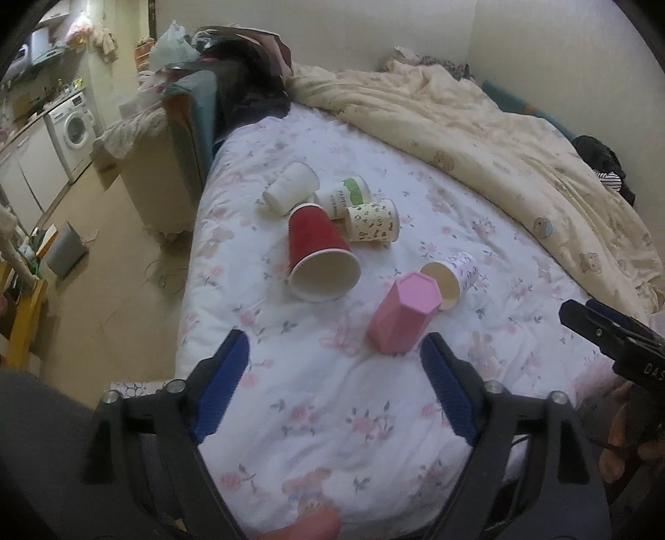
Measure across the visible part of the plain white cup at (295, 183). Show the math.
Actual size ≈ 9.5 cm
Endpoints: (270, 208), (311, 169)
Size in pixels = √((311 - 270)² + (208 - 169)²) = 57 px
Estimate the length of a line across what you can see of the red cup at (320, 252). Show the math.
Actual size ≈ 7.6 cm
Endpoints: (289, 252), (351, 252)
Size in pixels = 351 - 289 = 62 px
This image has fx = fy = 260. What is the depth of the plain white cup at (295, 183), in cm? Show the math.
Distance from the camera = focal length × actual size / size in pixels = 260 × 9.5 / 57 = 43.3 cm
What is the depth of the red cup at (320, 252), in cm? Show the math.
Distance from the camera = focal length × actual size / size in pixels = 260 × 7.6 / 62 = 31.9 cm
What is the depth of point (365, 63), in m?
1.21
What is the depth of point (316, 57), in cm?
114.9
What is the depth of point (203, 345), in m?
0.26
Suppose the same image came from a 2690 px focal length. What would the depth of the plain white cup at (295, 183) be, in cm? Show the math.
Distance from the camera = focal length × actual size / size in pixels = 2690 × 9.5 / 57 = 448.3 cm
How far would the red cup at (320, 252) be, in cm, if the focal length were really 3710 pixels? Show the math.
Distance from the camera = focal length × actual size / size in pixels = 3710 × 7.6 / 62 = 454.8 cm
